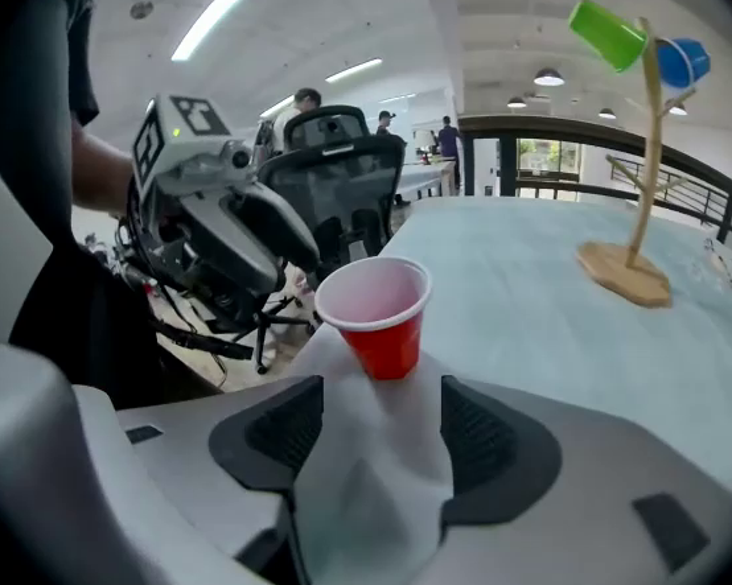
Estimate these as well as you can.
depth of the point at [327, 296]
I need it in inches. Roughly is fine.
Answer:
Maybe 5 inches.
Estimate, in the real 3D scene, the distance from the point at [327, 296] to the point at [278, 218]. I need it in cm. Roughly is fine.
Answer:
About 12 centimetres, straight-line.
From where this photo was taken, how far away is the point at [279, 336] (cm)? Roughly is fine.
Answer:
I'd say 132 centimetres.
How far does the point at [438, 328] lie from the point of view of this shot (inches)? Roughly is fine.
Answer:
7 inches from the camera.
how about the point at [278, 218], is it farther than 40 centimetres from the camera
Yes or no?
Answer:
No.
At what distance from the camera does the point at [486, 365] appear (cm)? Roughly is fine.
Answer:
Depth: 14 centimetres.
